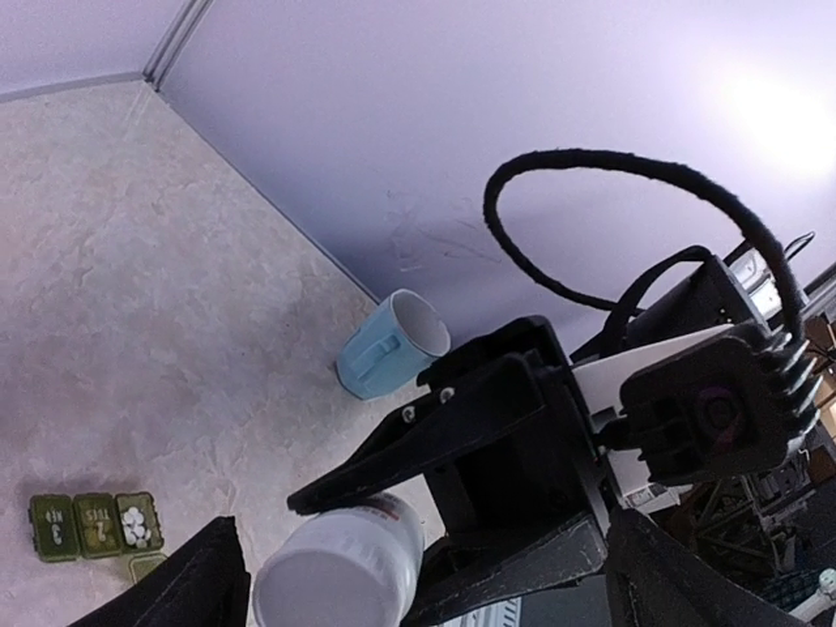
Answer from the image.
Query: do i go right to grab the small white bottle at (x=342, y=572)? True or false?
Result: False.
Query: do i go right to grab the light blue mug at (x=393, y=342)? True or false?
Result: False.
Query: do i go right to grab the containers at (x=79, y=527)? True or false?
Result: False.
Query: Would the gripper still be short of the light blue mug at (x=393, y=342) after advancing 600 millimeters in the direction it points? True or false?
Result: False.
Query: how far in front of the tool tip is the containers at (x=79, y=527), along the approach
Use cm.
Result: Approx. 6.6 centimeters.
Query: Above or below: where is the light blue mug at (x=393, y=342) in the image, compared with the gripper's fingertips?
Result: Above.
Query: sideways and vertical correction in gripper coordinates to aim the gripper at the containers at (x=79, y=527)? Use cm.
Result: Left by 20.6 centimeters, down by 11.8 centimeters.
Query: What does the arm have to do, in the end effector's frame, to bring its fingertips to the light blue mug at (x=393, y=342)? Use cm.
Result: Left by 2.4 centimeters, down by 13.0 centimeters, forward by 31.9 centimeters.
